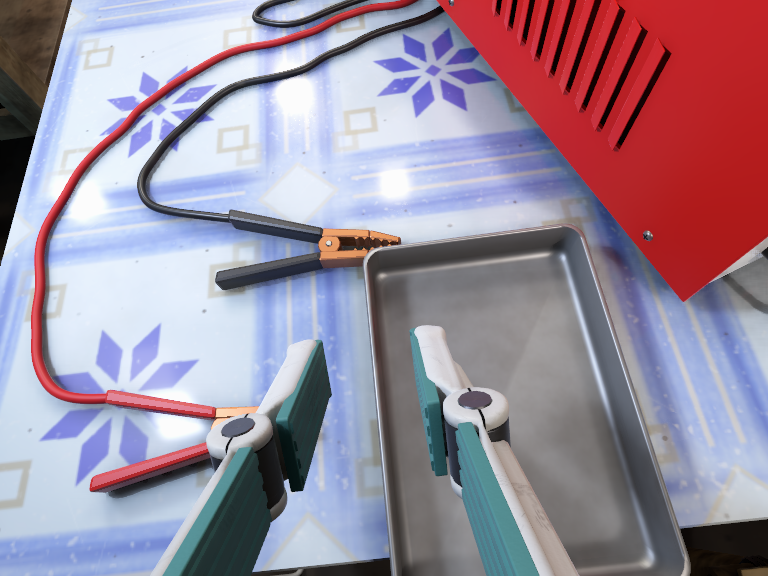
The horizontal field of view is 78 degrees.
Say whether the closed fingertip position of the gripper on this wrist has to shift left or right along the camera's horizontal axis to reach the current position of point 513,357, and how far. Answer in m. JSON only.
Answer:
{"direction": "right", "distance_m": 0.075}

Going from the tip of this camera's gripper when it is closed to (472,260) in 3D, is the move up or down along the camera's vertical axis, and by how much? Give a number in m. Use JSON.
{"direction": "up", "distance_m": 0.050}

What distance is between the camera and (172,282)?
0.964 feet

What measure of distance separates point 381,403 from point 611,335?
116 millimetres

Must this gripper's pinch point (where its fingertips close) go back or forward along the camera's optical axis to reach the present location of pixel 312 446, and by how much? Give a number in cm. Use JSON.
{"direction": "back", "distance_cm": 2.1}

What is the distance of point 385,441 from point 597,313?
0.411 ft

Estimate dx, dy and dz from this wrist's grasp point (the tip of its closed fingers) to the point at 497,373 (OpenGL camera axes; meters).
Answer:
(0.066, -0.011, -0.082)

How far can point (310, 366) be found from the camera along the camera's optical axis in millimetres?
161

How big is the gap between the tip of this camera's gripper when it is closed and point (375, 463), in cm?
9.0

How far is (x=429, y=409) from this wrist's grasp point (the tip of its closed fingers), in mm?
45

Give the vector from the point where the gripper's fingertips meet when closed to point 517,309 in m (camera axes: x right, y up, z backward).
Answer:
(0.080, 0.022, -0.095)

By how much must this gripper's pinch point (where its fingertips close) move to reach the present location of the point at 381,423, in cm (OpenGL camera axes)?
(0.4, -2.9, -5.2)

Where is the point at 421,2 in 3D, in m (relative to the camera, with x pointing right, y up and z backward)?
(0.030, 0.230, -0.381)

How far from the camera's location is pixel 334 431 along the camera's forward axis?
24.8 centimetres

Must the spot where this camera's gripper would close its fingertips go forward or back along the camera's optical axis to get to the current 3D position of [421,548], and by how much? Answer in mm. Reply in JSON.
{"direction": "forward", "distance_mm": 51}

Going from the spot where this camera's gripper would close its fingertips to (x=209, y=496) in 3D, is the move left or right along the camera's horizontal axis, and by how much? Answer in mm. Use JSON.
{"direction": "left", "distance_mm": 32}

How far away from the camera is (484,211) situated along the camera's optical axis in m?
0.30

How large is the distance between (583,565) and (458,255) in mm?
162

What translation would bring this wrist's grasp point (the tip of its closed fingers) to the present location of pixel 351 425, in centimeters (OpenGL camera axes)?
(-1.1, -3.8, -8.0)

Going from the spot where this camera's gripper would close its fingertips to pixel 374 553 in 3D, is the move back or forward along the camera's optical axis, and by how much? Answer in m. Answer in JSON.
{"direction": "forward", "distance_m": 0.055}
